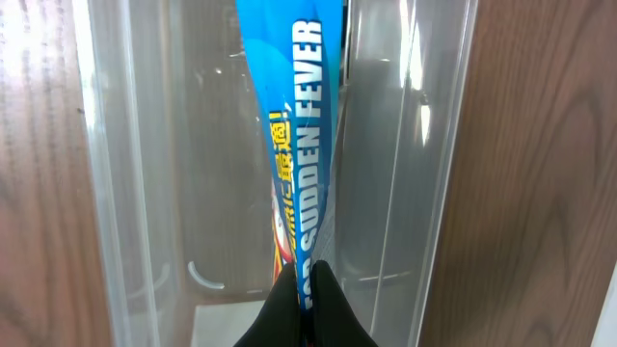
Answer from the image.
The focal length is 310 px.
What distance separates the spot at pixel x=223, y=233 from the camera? 22 cm
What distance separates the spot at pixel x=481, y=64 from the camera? 23 cm
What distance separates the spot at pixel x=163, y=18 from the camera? 18 cm
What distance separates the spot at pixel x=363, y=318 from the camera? 27 cm
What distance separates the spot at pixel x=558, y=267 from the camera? 32 cm
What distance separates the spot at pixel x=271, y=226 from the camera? 23 cm
